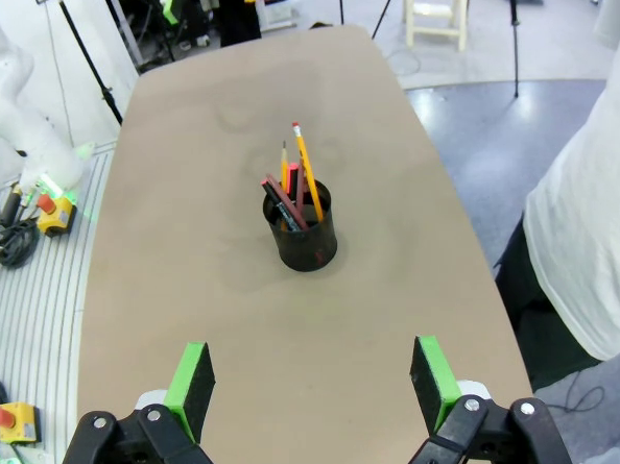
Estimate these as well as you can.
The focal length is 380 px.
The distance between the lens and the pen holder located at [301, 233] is 436 millimeters.
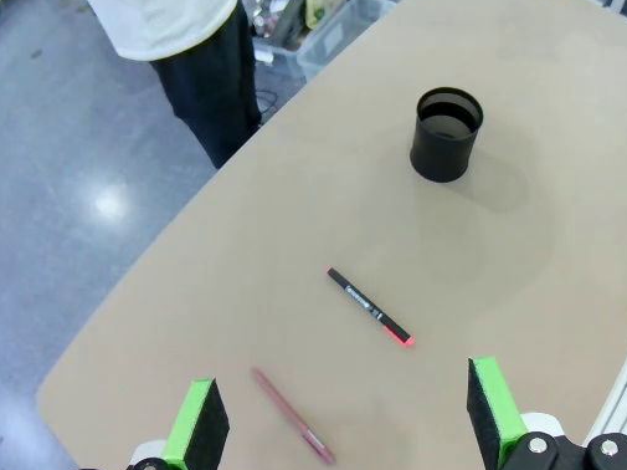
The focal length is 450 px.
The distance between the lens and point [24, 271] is 1707 millimeters.
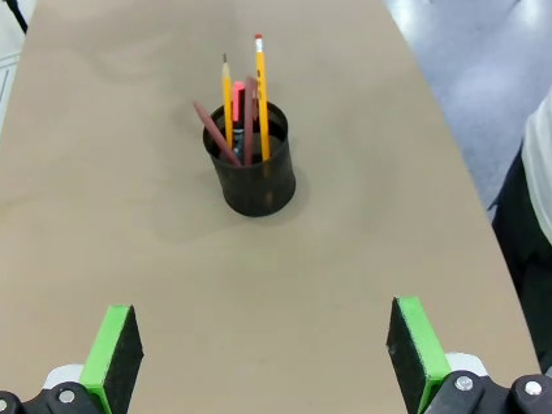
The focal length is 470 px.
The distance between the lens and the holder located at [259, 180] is 453 millimeters.
